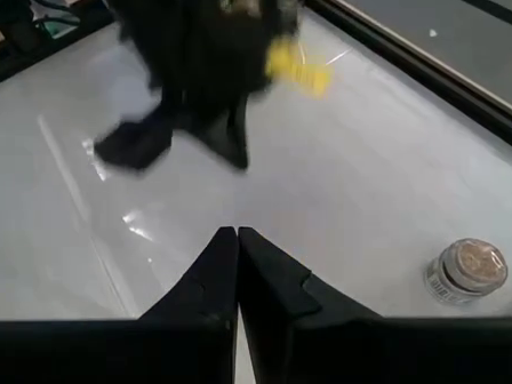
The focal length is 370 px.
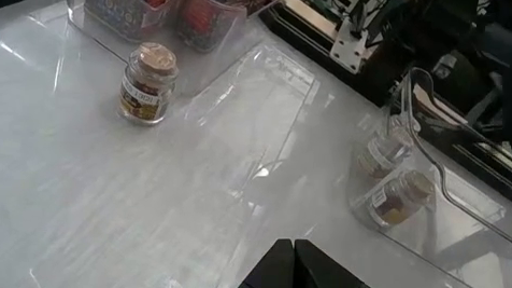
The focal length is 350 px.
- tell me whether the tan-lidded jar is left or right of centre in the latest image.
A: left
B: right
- A
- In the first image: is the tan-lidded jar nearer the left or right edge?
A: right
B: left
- A
